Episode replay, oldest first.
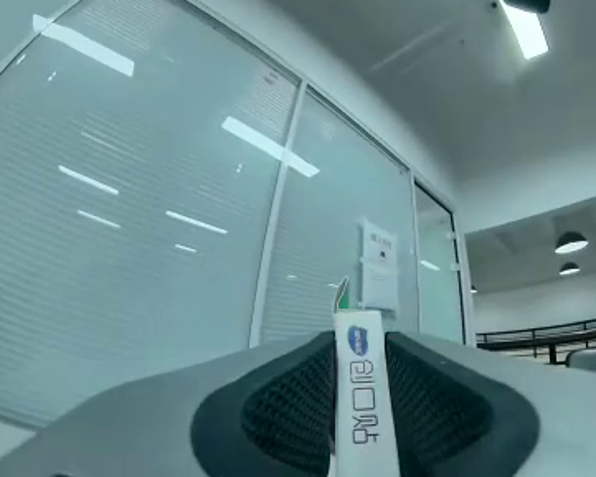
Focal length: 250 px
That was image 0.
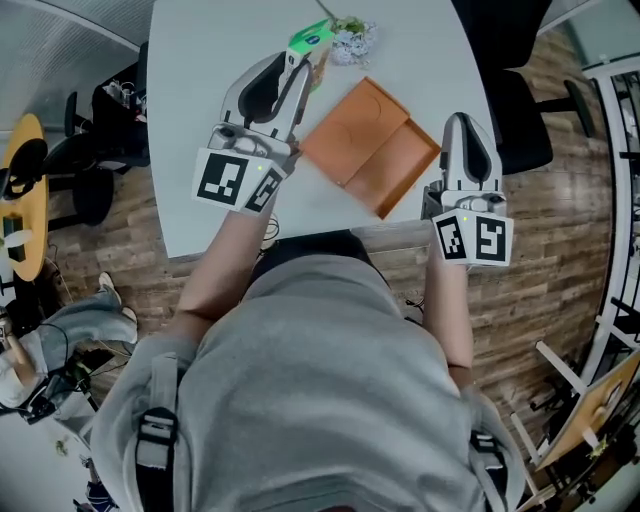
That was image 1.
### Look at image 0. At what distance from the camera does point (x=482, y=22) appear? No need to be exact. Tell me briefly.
Roughly 145 centimetres from the viewpoint.

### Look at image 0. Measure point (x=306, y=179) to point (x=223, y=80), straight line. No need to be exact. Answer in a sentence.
That's roughly 61 centimetres.

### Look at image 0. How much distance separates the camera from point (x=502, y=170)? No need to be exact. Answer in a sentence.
The depth is 232 centimetres.

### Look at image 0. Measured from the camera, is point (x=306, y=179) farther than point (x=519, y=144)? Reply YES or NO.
NO

